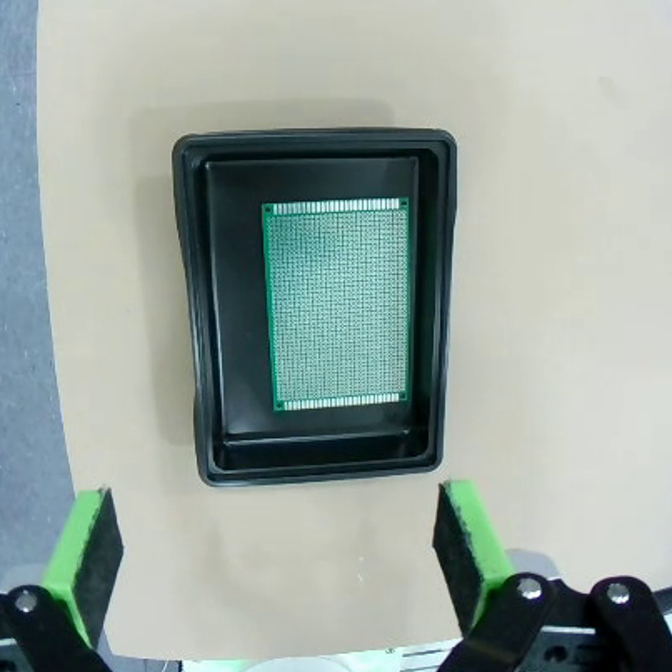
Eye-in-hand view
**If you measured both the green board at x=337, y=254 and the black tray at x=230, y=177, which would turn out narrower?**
The green board

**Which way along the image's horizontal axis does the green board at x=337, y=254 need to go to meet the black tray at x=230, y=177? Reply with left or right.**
Left

